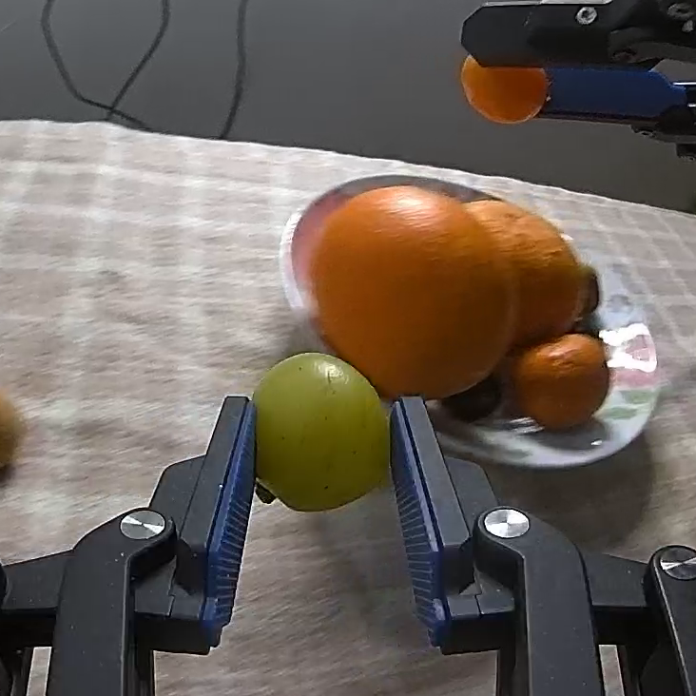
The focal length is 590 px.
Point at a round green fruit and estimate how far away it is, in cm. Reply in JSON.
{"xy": [322, 431], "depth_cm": 11.4}
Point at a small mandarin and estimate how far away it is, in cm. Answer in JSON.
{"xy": [560, 378], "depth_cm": 19.8}
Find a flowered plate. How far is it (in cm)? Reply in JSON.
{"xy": [627, 421], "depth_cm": 20.7}
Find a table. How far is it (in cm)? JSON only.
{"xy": [51, 222], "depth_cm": 26.0}
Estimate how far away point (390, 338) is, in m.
0.172
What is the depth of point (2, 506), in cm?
15.3
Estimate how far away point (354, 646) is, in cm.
14.5
